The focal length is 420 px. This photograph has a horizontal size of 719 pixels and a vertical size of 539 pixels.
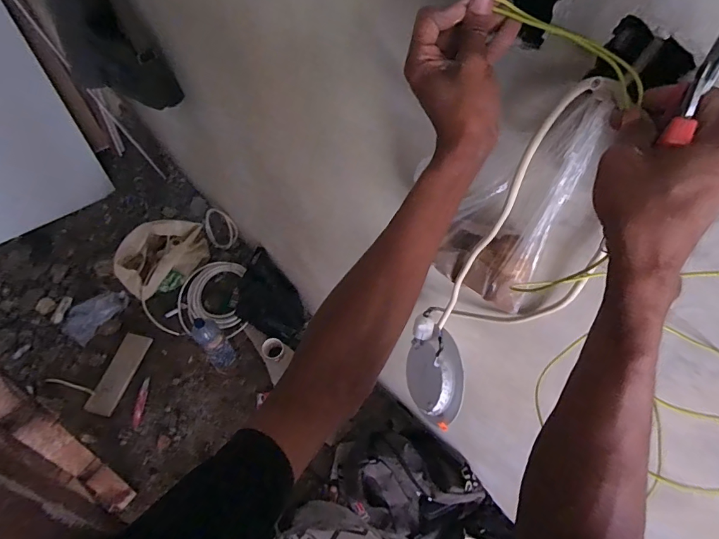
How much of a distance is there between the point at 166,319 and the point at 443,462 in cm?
113.8

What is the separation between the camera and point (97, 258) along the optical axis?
167.2cm

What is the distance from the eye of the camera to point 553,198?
40.0 centimetres

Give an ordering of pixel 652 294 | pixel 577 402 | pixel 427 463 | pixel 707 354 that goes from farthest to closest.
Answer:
pixel 427 463
pixel 707 354
pixel 577 402
pixel 652 294

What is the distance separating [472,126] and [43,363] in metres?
1.66

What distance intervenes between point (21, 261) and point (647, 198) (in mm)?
1999

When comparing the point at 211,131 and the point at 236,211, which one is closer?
the point at 236,211

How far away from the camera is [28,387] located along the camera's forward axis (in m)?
1.39

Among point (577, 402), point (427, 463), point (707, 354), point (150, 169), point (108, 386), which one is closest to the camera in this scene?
point (577, 402)

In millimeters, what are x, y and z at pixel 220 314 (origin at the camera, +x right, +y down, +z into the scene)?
(-523, 172, 1565)

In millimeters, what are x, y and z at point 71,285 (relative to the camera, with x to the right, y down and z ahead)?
(-1105, 63, 1594)

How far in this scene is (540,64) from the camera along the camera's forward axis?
367mm

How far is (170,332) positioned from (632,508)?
154.7 cm

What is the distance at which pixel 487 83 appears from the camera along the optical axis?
12.87 inches

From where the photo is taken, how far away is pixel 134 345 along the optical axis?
4.939 ft

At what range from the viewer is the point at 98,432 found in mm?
1369

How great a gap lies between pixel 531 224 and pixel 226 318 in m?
1.34

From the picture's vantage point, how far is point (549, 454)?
1.047 ft

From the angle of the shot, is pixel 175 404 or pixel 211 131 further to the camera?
pixel 211 131

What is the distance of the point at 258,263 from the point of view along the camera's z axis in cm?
158.7

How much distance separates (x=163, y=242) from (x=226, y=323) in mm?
414

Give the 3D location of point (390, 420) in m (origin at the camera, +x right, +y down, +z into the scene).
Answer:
(0.094, 0.459, 1.261)

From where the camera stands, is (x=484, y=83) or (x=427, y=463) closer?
(x=484, y=83)
